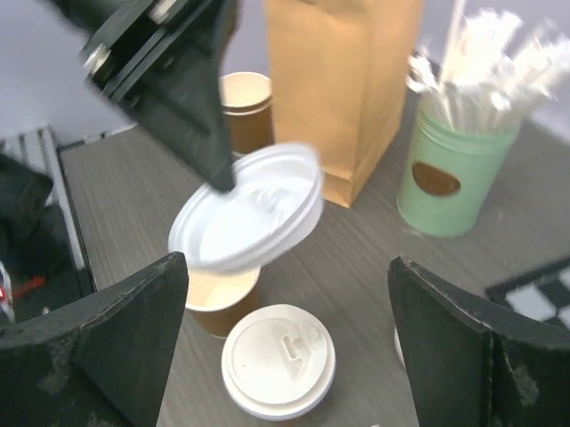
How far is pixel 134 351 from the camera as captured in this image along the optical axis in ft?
0.335

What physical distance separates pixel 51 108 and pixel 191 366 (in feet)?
1.757

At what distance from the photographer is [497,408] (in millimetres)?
71

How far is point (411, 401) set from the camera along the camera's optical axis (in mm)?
355

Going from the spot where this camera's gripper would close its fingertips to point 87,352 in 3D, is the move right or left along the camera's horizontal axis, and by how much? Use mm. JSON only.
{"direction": "left", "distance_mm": 41}

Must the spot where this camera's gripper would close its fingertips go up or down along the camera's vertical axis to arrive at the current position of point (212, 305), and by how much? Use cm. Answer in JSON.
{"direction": "down", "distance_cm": 6.1}

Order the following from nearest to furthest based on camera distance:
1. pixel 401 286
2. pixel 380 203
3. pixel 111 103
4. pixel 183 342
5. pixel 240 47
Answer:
pixel 401 286
pixel 111 103
pixel 183 342
pixel 380 203
pixel 240 47

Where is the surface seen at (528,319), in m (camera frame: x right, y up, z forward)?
(0.056, -0.024, 0.086)

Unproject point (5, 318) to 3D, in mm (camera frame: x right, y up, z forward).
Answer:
(-312, -117, 432)

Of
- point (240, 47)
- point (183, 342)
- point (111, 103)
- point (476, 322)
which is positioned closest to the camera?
point (476, 322)

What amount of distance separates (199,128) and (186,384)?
0.877 ft

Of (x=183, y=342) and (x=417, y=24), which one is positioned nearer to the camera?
(x=183, y=342)

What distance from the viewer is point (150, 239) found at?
50.5 centimetres

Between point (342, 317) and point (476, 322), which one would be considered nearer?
point (476, 322)

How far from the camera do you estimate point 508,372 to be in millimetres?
66

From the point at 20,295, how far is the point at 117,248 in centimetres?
11.5

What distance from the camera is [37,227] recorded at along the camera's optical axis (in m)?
0.424

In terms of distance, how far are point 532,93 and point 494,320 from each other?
0.311 meters

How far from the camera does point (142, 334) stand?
10.7 centimetres

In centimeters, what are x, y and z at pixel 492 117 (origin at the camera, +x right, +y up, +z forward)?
(19.1, 8.8, 34.9)

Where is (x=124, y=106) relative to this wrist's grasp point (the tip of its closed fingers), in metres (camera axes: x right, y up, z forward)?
(-0.090, 0.079, 0.066)

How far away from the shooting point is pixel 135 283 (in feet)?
0.366

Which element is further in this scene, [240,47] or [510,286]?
[240,47]

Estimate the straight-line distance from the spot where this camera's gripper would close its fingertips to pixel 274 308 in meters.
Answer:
0.178

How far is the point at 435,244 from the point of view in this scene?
476 mm

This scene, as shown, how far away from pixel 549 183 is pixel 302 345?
460 millimetres

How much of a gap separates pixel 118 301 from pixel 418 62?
353mm
